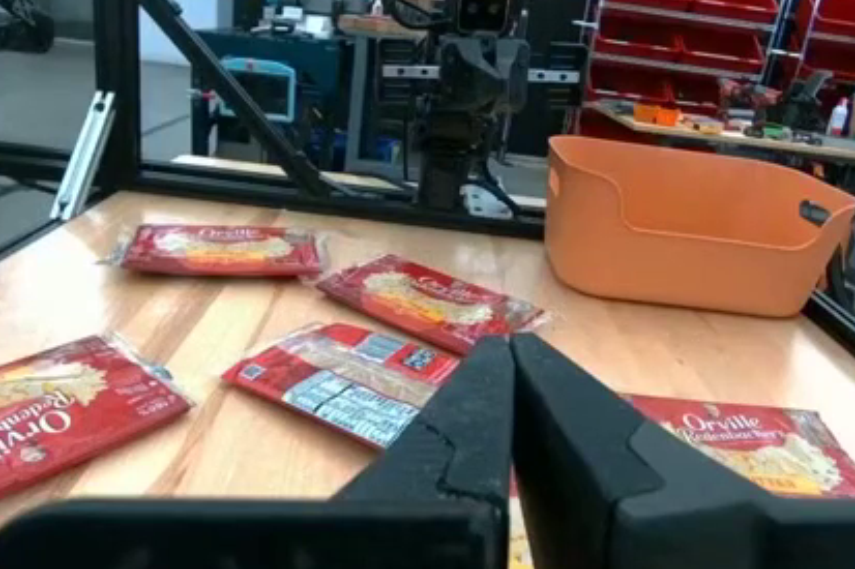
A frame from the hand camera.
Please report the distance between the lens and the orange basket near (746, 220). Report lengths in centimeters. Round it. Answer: It's roughly 73 cm from the lens.
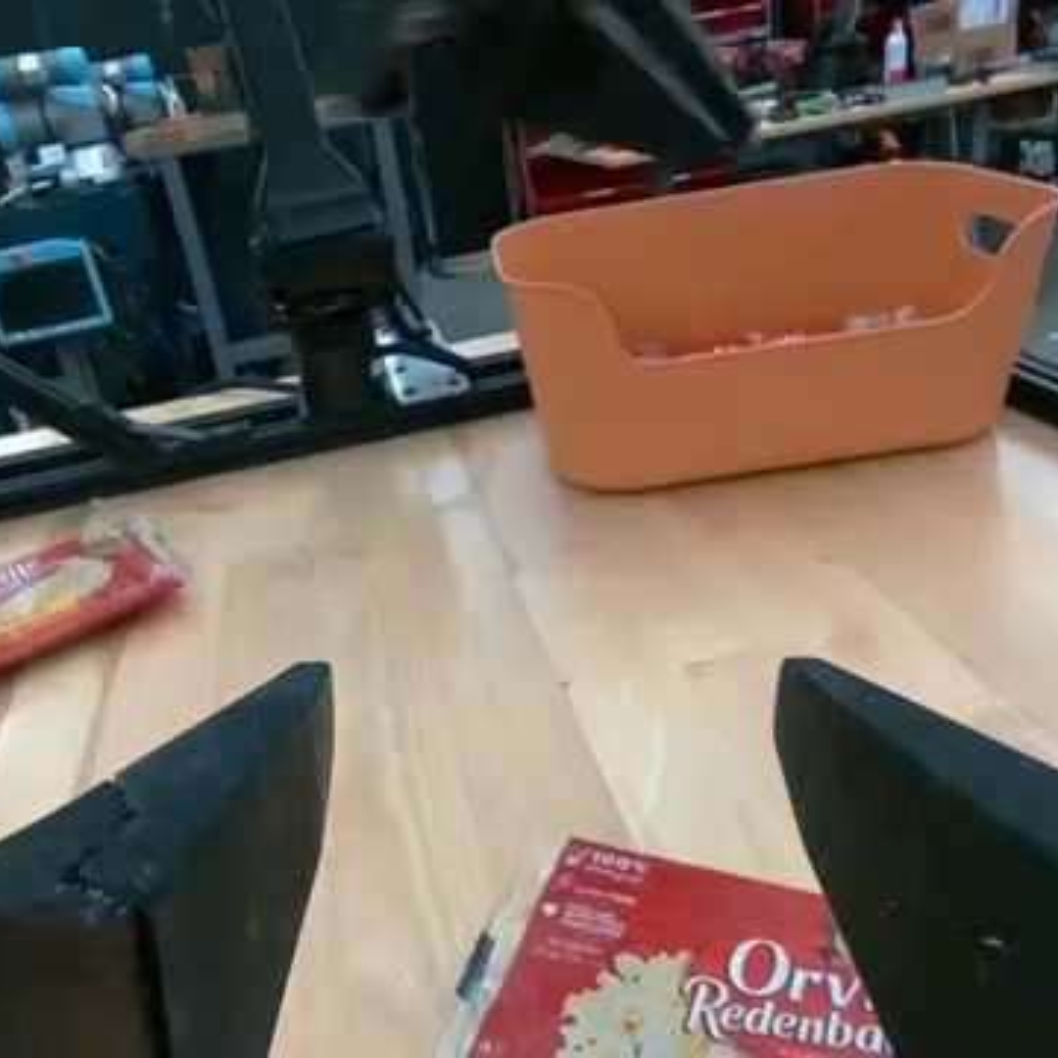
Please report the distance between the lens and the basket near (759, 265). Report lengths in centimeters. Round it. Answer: It's roughly 59 cm from the lens.
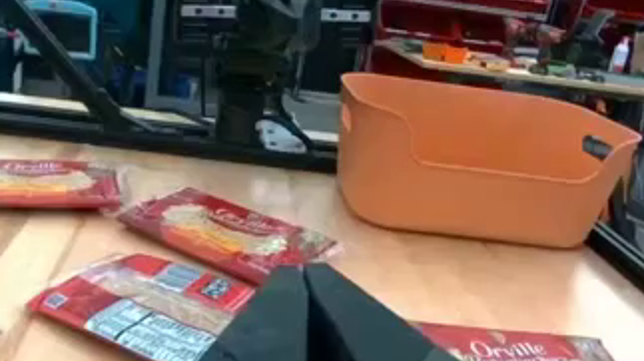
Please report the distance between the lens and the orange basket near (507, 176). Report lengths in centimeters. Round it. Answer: It's roughly 58 cm from the lens.
